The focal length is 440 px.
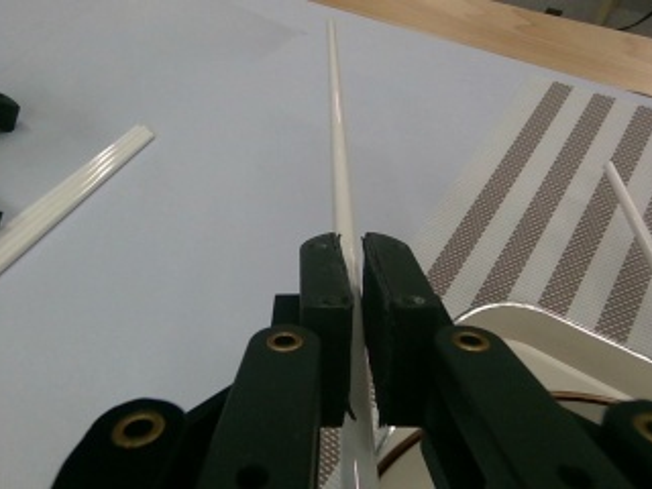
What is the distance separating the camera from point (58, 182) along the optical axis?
10.07 inches

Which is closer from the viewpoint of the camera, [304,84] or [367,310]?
[367,310]

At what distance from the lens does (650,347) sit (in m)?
0.172

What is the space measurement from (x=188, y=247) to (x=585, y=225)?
0.189 metres

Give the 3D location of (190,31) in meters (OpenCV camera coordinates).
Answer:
(-0.103, -0.162, 0.332)

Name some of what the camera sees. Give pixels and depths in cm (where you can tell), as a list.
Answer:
- white dish [577,345]: 16.2 cm
- single white rod [339,131]

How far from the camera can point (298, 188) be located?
0.234m

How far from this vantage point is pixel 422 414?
0.256 ft

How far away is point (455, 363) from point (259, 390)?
2.9 cm

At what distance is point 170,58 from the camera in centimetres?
31.5

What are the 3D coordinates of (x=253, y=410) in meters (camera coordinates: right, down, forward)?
(-0.009, 0.021, 0.056)

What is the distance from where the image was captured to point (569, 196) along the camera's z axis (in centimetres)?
21.4

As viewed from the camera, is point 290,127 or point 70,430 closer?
point 70,430

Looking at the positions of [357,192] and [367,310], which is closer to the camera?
[367,310]

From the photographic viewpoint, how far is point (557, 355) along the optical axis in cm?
16.8

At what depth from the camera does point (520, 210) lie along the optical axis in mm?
213

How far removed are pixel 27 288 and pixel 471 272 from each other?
21.5 centimetres

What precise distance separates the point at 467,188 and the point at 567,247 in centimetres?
5.3
